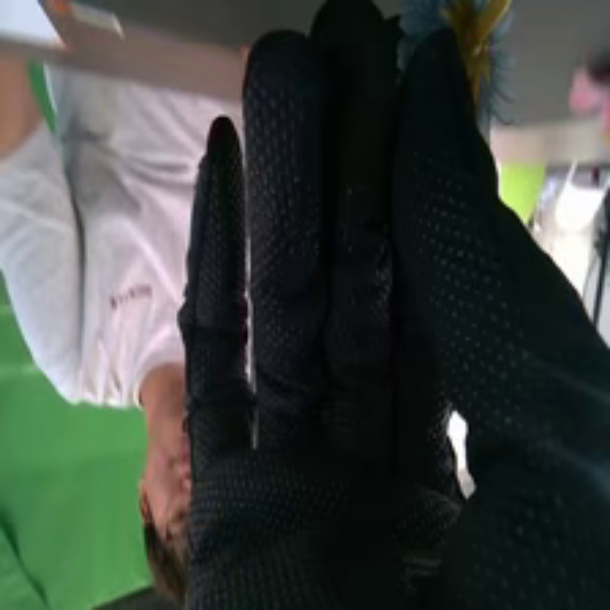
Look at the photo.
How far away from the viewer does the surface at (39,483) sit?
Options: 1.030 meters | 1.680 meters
1.030 meters
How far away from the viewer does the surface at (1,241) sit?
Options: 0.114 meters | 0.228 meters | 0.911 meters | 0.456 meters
0.456 meters
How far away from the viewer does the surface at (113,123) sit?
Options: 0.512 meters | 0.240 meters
0.512 meters
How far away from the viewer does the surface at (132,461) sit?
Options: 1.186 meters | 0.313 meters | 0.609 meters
1.186 meters
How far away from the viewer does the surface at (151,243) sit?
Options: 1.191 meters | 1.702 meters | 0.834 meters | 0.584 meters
0.584 meters
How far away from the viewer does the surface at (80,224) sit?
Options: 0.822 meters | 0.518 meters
0.518 meters
